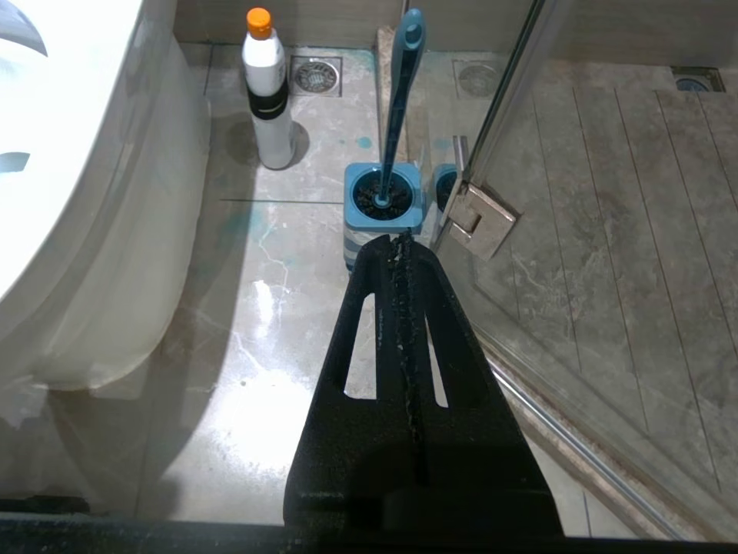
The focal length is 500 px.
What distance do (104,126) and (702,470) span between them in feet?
2.611

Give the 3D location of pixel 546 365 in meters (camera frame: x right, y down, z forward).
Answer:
(0.245, 0.123, 0.695)

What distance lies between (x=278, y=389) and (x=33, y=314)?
14.62 inches

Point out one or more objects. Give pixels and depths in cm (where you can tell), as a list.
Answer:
- cleaner (265, 91): 67.1 cm
- toilet brush (397, 100)

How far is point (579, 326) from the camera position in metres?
0.726

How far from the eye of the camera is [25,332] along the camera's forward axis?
36.2 cm

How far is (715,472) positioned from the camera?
26.00 inches

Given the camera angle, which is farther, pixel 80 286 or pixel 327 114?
pixel 327 114

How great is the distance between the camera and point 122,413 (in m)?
0.657

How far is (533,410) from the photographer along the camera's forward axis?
25.60 inches

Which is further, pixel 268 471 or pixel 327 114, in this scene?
pixel 327 114

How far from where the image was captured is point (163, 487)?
0.624m

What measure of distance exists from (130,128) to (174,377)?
1.234 ft

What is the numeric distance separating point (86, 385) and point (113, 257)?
25.6cm

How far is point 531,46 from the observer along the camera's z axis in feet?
1.025

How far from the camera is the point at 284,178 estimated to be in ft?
2.695

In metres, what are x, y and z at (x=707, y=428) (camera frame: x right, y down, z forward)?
(0.457, 0.204, 0.682)

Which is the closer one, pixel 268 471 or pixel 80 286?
pixel 80 286
